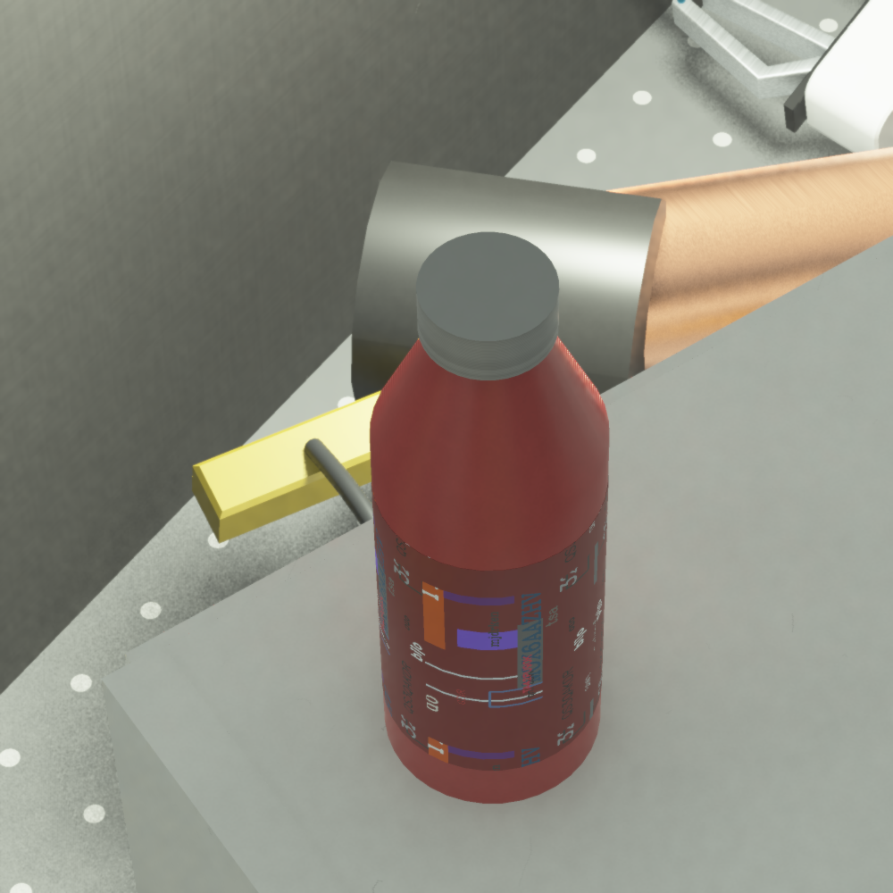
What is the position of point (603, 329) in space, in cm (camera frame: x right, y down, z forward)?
(6.0, -4.5, 135.9)

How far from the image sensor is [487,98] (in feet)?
5.752

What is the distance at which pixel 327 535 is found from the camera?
5.510 ft

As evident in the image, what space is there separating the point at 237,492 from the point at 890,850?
54.1 cm

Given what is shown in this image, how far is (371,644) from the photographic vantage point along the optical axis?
885 millimetres

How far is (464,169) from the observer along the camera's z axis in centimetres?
177.1

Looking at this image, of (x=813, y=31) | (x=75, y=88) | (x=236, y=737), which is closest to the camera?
(x=236, y=737)

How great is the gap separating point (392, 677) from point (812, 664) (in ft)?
0.364

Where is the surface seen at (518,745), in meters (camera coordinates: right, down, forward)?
(0.017, 0.070, 0.837)

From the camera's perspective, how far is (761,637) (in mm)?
885

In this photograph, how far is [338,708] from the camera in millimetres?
874

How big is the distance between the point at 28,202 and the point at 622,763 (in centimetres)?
63.7

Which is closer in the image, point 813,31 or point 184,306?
point 184,306

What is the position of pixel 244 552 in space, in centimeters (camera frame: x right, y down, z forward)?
(-9.5, 5.0, 167.4)

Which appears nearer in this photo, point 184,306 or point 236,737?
point 236,737

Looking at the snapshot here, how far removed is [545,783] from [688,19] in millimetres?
908

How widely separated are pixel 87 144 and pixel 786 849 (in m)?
0.685

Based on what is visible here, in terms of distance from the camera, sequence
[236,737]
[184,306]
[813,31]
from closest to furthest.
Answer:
1. [236,737]
2. [184,306]
3. [813,31]

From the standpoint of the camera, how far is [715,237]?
1.434 m

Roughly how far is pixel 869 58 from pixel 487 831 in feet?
2.909

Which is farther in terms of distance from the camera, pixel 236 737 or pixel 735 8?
pixel 735 8

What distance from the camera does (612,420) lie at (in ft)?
3.041

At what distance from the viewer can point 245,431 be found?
170.7 centimetres
